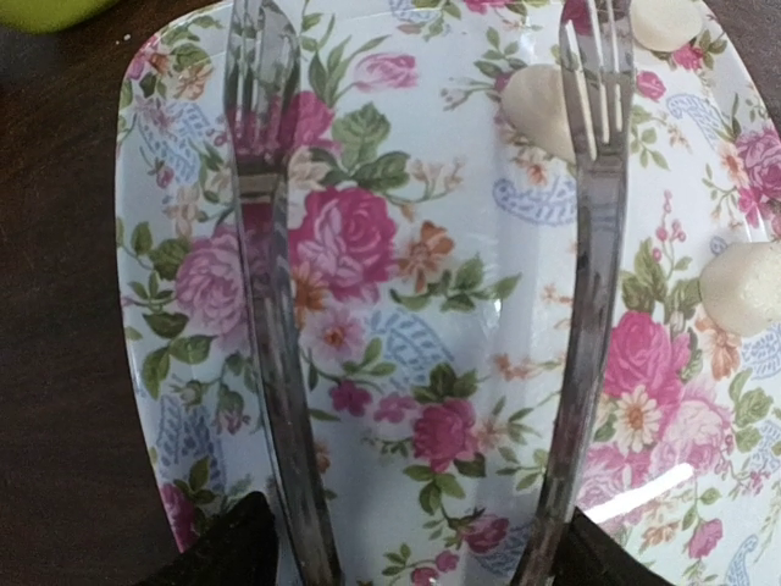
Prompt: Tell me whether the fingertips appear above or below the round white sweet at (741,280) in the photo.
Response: below

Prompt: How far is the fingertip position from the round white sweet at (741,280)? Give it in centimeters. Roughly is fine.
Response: about 11 cm

